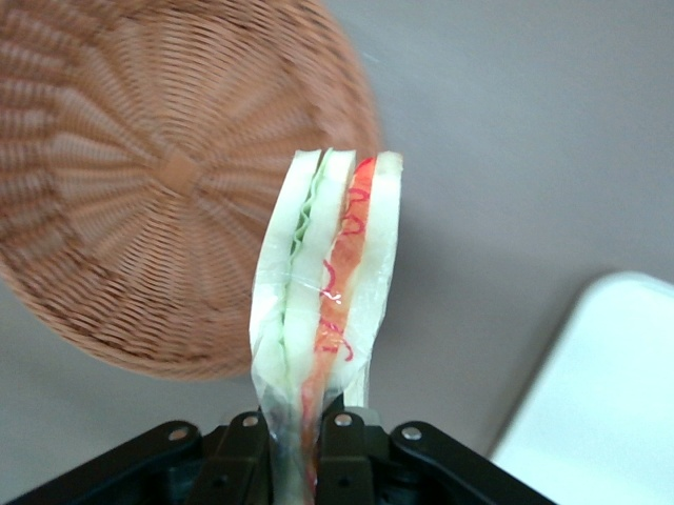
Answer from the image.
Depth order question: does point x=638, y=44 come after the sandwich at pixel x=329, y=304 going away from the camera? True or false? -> True.
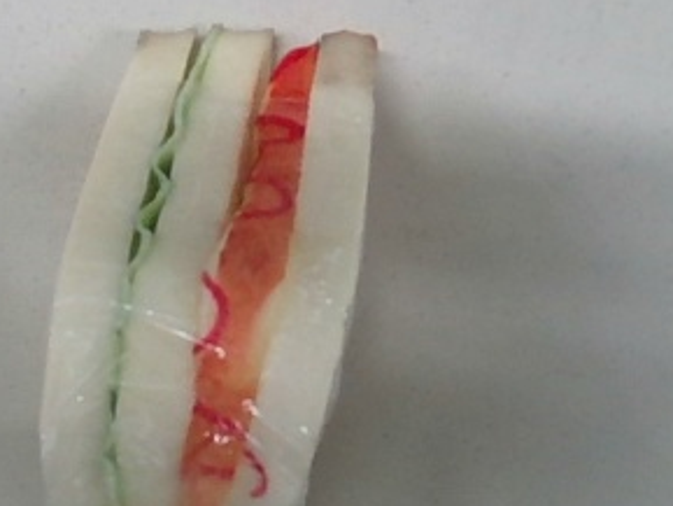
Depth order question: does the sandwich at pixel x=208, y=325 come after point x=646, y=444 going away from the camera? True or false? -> False.
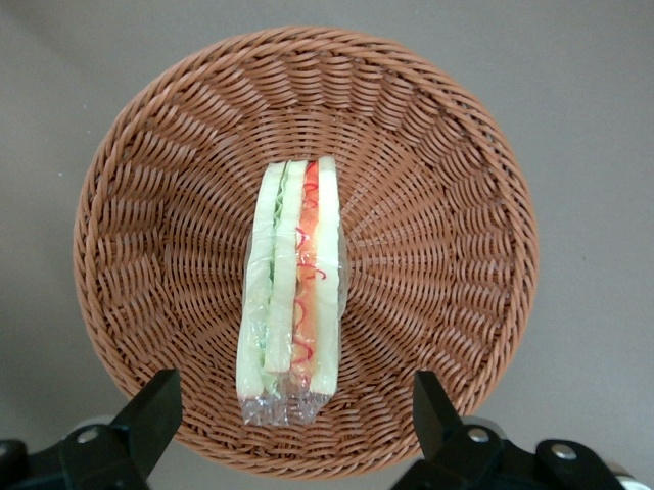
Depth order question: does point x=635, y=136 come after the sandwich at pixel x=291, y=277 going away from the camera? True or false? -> True.
